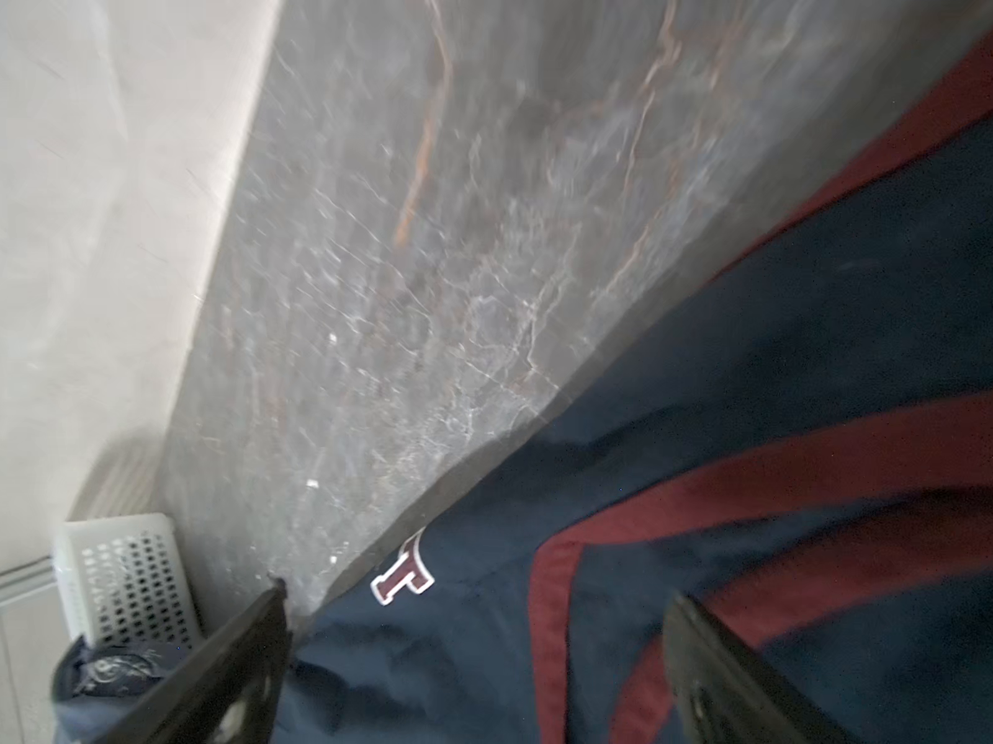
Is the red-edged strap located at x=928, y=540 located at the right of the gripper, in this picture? yes
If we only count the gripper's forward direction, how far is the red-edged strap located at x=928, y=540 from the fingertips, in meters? around 0.006m
